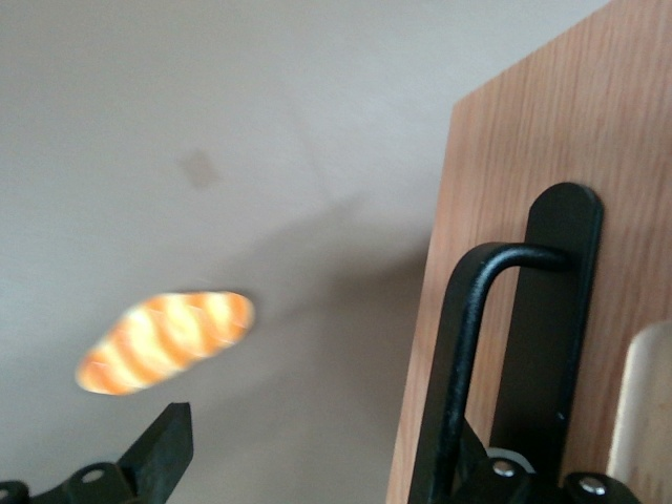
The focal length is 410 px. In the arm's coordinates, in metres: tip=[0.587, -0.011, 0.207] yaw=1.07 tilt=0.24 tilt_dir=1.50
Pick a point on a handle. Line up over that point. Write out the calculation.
Handle: at (464, 358)
Where the gripper would land: (274, 303)
Gap right in the picture ≈ 0.036 m
Gap up in the picture ≈ 0.026 m, after correcting for the viewing angle (in raw pixels, the point is below the landing spot)
Picture right, in the arm's axes = (cos(yaw), sin(yaw)) = (cos(1.07), sin(1.07)) = (0.480, 0.877)
Picture up, in the arm's axes = (-sin(yaw), cos(yaw)) = (-0.877, 0.480)
Move = gap right × picture right + gap up × picture up = 0.036 × (0.480, 0.877) + 0.026 × (-0.877, 0.480) = (-0.006, 0.044) m
Target = tip + move = (0.587, -0.011) + (-0.006, 0.044) = (0.581, 0.033) m
Distance to move = √((-0.006)² + 0.044²) = 0.044 m
Lined up to begin with (within 0.02 m)? 0.044 ≥ 0.02, so no
